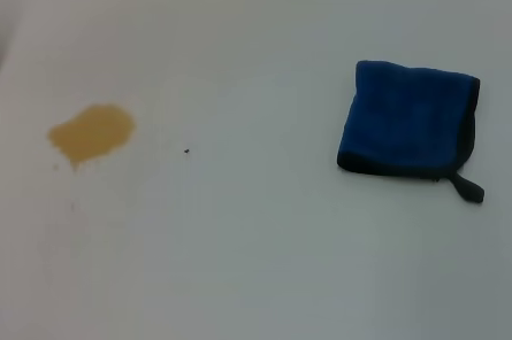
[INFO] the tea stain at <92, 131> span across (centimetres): 6.5
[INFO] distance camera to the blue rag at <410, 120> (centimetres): 59.0
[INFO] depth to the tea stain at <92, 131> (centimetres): 60.4
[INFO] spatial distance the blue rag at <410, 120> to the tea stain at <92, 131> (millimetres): 272
